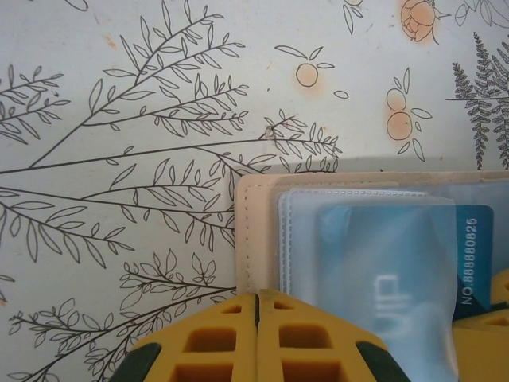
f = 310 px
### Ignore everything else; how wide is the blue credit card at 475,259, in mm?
about 10 mm

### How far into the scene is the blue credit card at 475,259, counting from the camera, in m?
about 0.096 m

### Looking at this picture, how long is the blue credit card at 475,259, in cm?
about 3.5 cm

